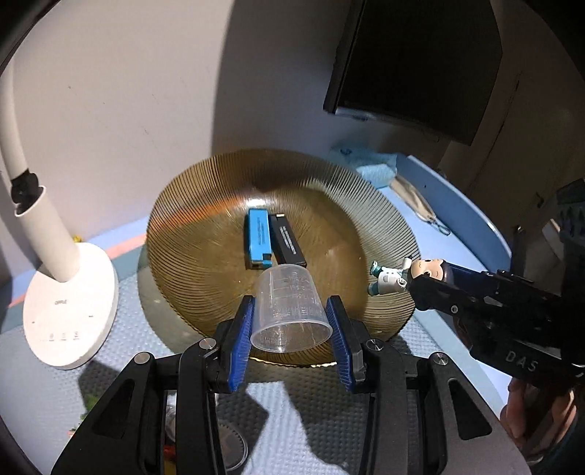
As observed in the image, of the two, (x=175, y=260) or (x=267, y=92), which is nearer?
(x=175, y=260)

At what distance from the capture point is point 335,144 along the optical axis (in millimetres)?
403

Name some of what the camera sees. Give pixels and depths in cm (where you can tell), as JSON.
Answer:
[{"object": "blue textured mat", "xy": [48, 387]}, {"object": "blue lighter", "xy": [259, 238], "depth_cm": 25.4}, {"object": "white desk lamp", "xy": [70, 300]}, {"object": "ribbed amber glass bowl", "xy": [205, 227]}, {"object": "dark-haired toy figurine", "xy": [393, 278], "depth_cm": 15.6}, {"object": "black lighter", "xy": [289, 245], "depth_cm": 25.7}]

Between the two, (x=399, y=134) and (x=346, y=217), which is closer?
(x=346, y=217)

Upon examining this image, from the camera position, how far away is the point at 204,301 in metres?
0.18

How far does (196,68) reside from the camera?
17.4 cm

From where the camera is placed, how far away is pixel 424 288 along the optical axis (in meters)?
0.12

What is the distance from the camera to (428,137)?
0.64 m

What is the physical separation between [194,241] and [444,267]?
235 millimetres

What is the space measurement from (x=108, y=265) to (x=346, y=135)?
0.45 metres

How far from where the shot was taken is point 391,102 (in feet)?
0.78

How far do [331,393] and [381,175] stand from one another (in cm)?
39.5

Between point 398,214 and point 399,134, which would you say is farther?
point 399,134

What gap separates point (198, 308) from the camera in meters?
0.16

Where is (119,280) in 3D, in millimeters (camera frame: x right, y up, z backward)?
(-185, -40, -190)

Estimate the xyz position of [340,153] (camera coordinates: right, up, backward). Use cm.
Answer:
(9.8, 17.5, -40.2)

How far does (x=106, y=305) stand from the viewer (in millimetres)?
155

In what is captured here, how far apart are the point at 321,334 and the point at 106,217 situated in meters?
0.29
